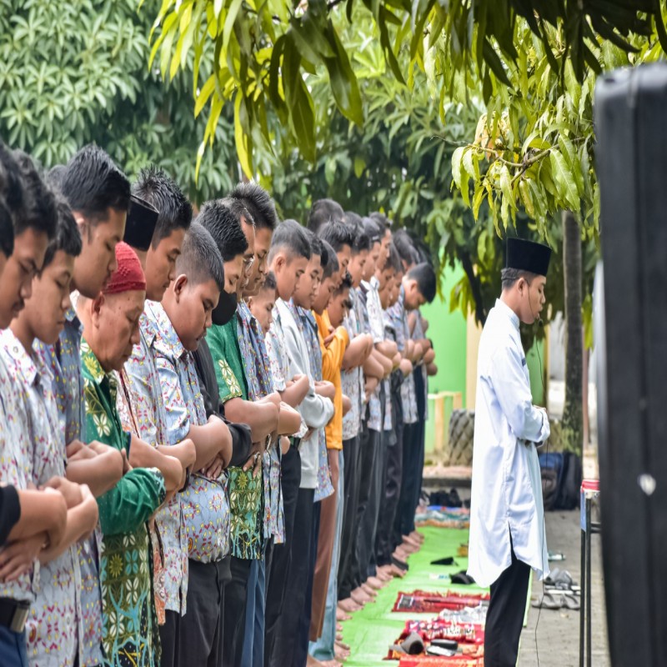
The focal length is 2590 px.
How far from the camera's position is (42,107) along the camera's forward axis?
2523 cm

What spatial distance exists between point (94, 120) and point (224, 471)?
16.0 meters

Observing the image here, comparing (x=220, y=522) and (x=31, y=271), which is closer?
(x=31, y=271)

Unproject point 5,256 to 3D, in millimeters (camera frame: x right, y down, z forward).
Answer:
(-682, -160, 5379)

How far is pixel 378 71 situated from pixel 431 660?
8.82 metres

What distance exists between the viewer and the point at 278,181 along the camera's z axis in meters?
25.3

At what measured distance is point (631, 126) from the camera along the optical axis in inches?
137

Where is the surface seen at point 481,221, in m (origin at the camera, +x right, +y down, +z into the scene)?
(1.35, -1.02, 23.56)

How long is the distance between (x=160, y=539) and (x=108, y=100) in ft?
58.4

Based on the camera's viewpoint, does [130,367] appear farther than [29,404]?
Yes

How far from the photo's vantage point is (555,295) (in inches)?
1072

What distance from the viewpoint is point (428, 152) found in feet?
78.8

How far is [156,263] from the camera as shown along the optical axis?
28.3ft

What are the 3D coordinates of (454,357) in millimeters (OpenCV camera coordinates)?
(1860, 364, 39687)

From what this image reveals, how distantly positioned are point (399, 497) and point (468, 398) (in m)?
16.2

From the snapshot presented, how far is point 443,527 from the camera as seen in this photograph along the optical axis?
85.1 feet

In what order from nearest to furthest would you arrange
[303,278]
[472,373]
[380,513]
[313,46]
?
[313,46] < [303,278] < [380,513] < [472,373]

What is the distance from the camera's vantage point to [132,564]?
745cm

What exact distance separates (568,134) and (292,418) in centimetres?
229

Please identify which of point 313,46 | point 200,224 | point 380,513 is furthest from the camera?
point 380,513

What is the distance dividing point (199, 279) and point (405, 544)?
14.4 metres

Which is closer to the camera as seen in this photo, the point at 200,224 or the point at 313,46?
the point at 313,46

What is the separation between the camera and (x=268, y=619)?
42.0ft
